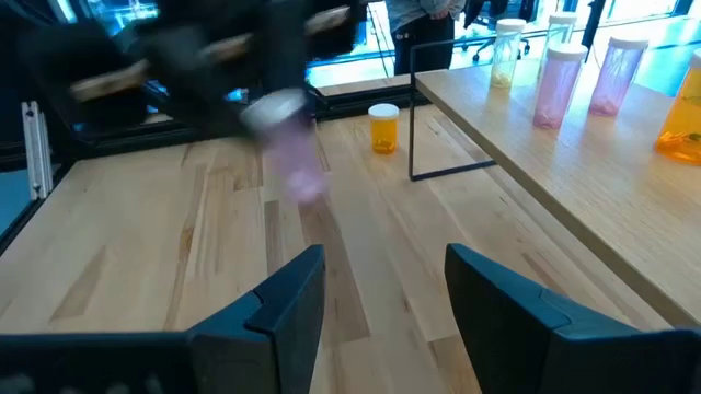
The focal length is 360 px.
**Question:** To bring the wider orange bottle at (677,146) to the wide white cap at (567,53), should the robot move it toward the left or the right side of the image?
1. left
2. right
**Answer:** 1. left

**Question:** Where is the wider orange bottle vertically in the frame compared to the wide white cap at (567,53), up or down?
1. up
2. down
**Answer:** 2. down

